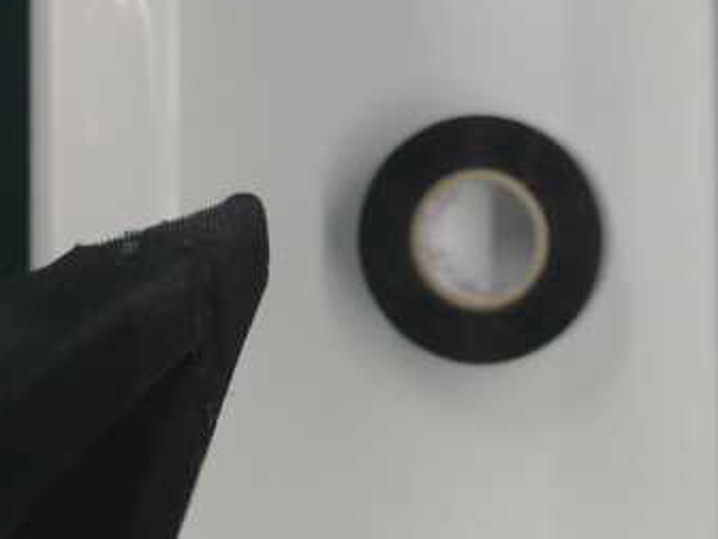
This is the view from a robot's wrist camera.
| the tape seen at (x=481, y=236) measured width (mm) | 65 |
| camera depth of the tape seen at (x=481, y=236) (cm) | 37.5 |
